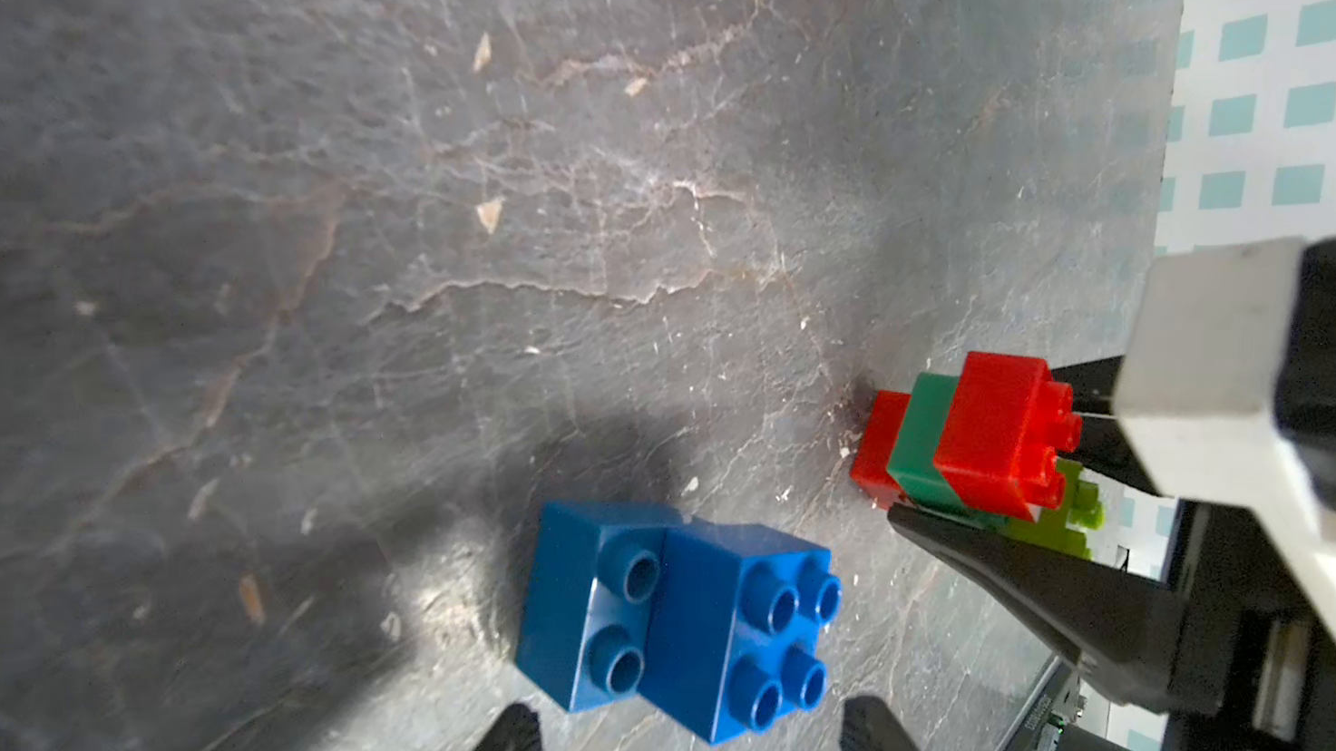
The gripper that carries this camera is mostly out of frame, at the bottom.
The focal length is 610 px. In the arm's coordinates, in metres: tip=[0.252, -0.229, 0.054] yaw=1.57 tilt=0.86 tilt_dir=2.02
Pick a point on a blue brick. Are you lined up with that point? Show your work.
Blue brick: pixel (599, 543)
Spot straight below the gripper: (599, 679)
Gap right in the picture ≈ 0.001 m
Gap up in the picture ≈ 0.023 m
Picture right, in the arm's axes = (cos(yaw), sin(yaw)) = (cos(1.57), sin(1.57)) = (0.001, 1.000)
Picture up, in the arm's axes = (-sin(yaw), cos(yaw)) = (-1.000, 0.001)
Move = gap right · picture right + gap up · picture up = 0.001 · (0.001, 1.000) + 0.023 · (-1.000, 0.001) = (-0.023, 0.001) m
Target = tip + move = (0.252, -0.229) + (-0.023, 0.001) = (0.229, -0.228) m
Distance to move = √((-0.023)² + 0.001²) = 0.023 m
Lined up (within 0.02 m)? 0.023 ≥ 0.02, so no
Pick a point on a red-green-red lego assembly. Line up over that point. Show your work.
Red-green-red lego assembly: pixel (1010, 426)
Spot straight below the gripper: (599, 679)
Gap right in the picture ≈ 0.107 m
Gap up in the picture ≈ 0.034 m
Picture right, in the arm's axes = (cos(yaw), sin(yaw)) = (cos(1.57), sin(1.57)) = (0.001, 1.000)
Picture up, in the arm's axes = (-sin(yaw), cos(yaw)) = (-1.000, 0.001)
Move = gap right · picture right + gap up · picture up = 0.107 · (0.001, 1.000) + 0.034 · (-1.000, 0.001) = (-0.034, 0.107) m
Target = tip + move = (0.252, -0.229) + (-0.034, 0.107) = (0.218, -0.122) m
Distance to move = √((-0.034)² + 0.107²) = 0.112 m
Lined up to begin with (within 0.02 m)? 0.112 ≥ 0.02, so no
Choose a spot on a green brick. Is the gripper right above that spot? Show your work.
Green brick: pixel (913, 472)
Spot straight below the gripper: (599, 679)
Gap right in the picture ≈ 0.108 m
Gap up in the picture ≈ 0.018 m
Picture right, in the arm's axes = (cos(yaw), sin(yaw)) = (cos(1.57), sin(1.57)) = (0.001, 1.000)
Picture up, in the arm's axes = (-sin(yaw), cos(yaw)) = (-1.000, 0.001)
Move = gap right · picture right + gap up · picture up = 0.108 · (0.001, 1.000) + 0.018 · (-1.000, 0.001) = (-0.018, 0.108) m
Target = tip + move = (0.252, -0.229) + (-0.018, 0.108) = (0.234, -0.121) m
Distance to move = √((-0.018)² + 0.108²) = 0.109 m
Lined up (within 0.02 m)? 0.109 ≥ 0.02, so no
